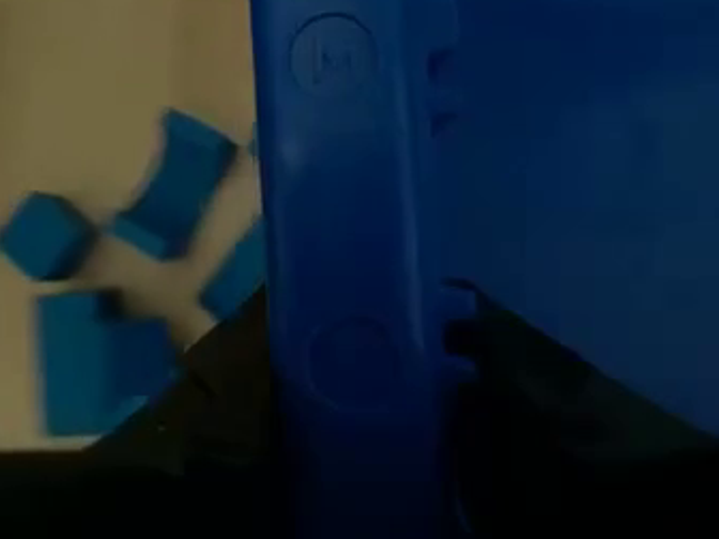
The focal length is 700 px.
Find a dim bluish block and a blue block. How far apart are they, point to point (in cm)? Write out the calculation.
Dim bluish block: pixel (108, 360), depth ≈ 29.8 cm
Blue block: pixel (161, 221), depth ≈ 30.6 cm
Offset across the image ≈ 6.3 cm
Depth offset = 30.6 - 29.8 = 0.8 cm
Distance = √(offset across the image² + depth offset²) = √(6.3² + 0.8²) = 6.4 cm
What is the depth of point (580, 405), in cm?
6.5
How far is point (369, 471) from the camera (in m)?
0.07
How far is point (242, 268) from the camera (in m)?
0.30
